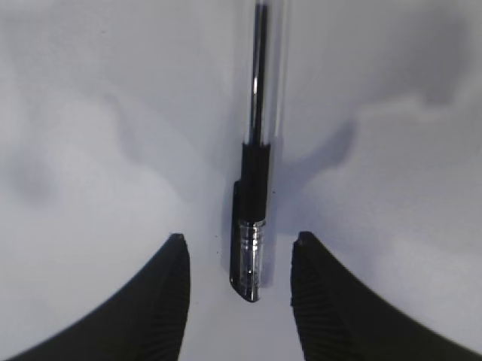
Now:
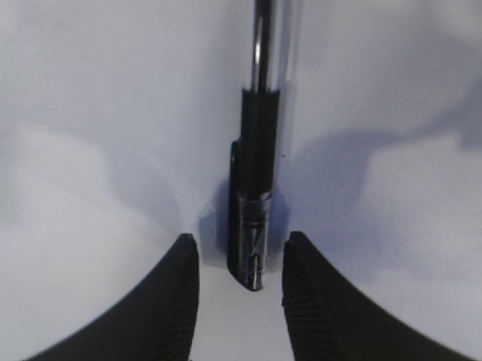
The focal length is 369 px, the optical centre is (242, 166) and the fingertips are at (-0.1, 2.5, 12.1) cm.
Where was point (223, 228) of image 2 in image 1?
[226, 250]
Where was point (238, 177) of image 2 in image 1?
[239, 208]
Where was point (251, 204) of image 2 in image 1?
[249, 229]
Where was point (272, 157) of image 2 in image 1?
[265, 193]
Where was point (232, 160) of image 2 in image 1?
[234, 195]
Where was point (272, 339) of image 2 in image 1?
[268, 345]
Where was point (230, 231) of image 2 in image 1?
[232, 252]
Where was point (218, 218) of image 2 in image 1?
[222, 243]
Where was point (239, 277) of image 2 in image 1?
[239, 290]
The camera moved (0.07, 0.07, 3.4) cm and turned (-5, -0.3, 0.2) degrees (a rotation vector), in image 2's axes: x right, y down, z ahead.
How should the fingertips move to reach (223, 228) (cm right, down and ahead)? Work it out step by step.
In image 1: (226, 250)
Lens distortion: small
Without the rotation = (226, 250) rotated by (5, 0.3, -0.2) degrees = (228, 217)
Parallax in y = 217 - 228 = -11 px
Pixels from centre = 217 - 166 = 51 px
Depth = (focal length * move down - pixels from centre * move ahead) / parallax = (369 * 0.07 - 51 * 3.4) / (-11) = (25.83 - 173.4) / (-11) = -147.57 / (-11) = 13.4 cm
Right of the camera = (x - centre x) * depth / focal length = (223 - 242) * 13.4 / 369 = -0.7 cm
Down from the camera = (y - centre y) * depth / focal length = (228 - 166) * 13.4 / 369 = 2.3 cm
Offset = (right, down, depth) - fingertips = (-0.7, 2.3, 13.4) - (-0.1, 2.5, 12.1) = (-0.6, -0.2, 1.3) cm
Between the fingers? maybe
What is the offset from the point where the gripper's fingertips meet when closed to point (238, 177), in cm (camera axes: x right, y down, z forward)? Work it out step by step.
In image 1: (239, 208)
Lens distortion: small
Without the rotation = (239, 208) rotated by (5, 0.3, -0.2) degrees = (241, 176)
Parallax in x = 241 - 238 = 3 px, too small to triangulate
Depth by eye ~ 11.0 cm
Right of the camera = (x - centre x) * depth / focal length = (238 - 242) * 11.0 / 369 = -0.1 cm
Down from the camera = (y - centre y) * depth / focal length = (177 - 166) * 11.0 / 369 = 0.3 cm
Offset = (right, down, depth) - fingertips = (-0.1, 0.3, 11.0) - (-0.1, 2.5, 12.1) = (0.0, -2.2, -1.1) cm
Between the fingers? no
